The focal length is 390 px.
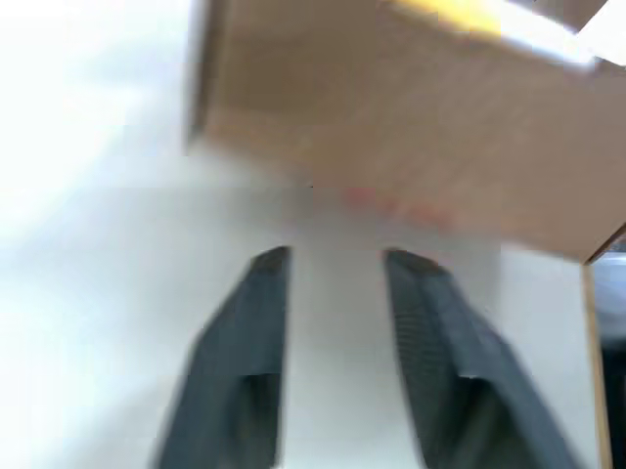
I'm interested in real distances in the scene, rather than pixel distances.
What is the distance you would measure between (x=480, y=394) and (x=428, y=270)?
0.03 metres

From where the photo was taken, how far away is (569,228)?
117mm

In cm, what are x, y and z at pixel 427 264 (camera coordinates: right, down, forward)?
(2.4, 0.6, 7.9)

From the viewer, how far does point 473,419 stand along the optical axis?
6.0 cm

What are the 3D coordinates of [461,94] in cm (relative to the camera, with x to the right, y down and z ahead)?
(3.6, -3.4, 9.2)

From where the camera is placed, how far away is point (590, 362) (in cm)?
14.7

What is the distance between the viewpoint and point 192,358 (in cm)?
6.2

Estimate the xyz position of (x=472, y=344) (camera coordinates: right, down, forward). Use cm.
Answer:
(2.5, 1.8, 6.0)

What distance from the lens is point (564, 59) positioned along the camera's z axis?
8.6cm

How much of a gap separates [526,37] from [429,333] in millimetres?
70

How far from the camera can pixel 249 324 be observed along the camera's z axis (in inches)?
2.57

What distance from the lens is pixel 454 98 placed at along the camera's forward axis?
0.305ft

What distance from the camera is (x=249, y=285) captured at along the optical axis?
2.88 inches

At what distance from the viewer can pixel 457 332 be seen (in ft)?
0.20
